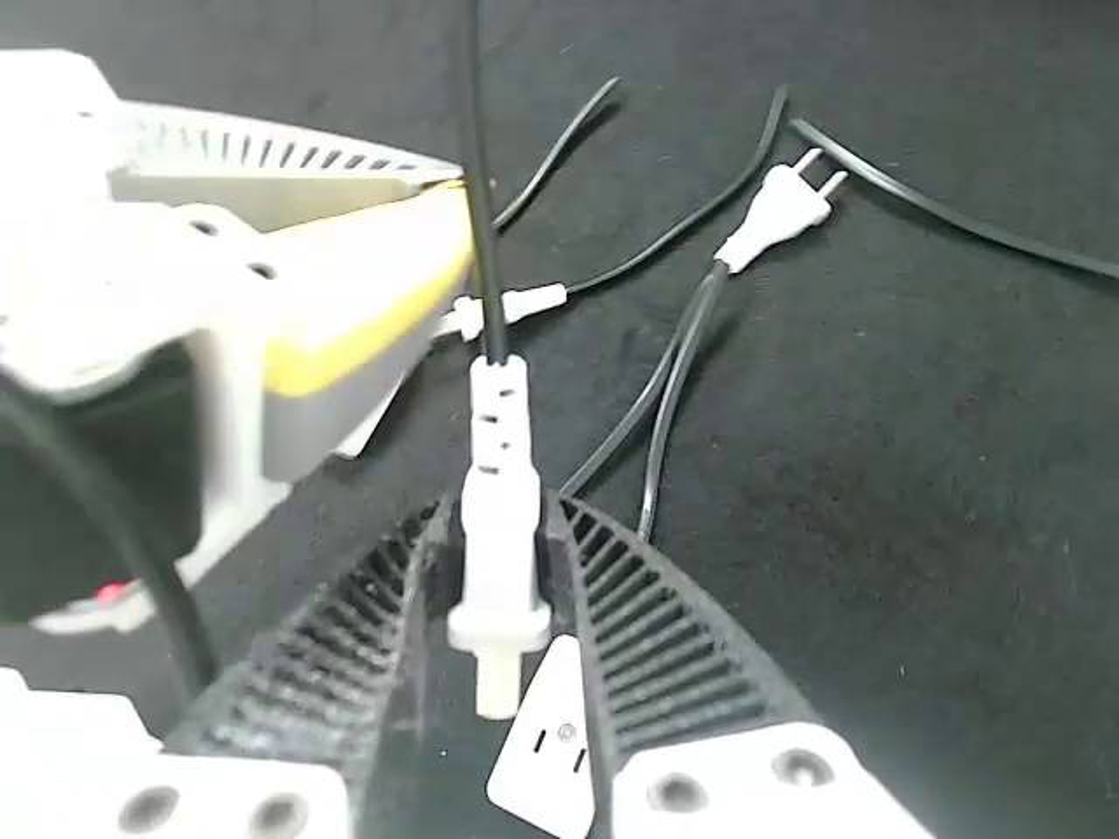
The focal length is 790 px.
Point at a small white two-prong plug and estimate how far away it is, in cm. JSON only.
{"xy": [791, 205], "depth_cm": 27.8}
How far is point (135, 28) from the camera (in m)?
0.37
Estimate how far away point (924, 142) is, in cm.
29.3
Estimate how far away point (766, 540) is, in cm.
24.8
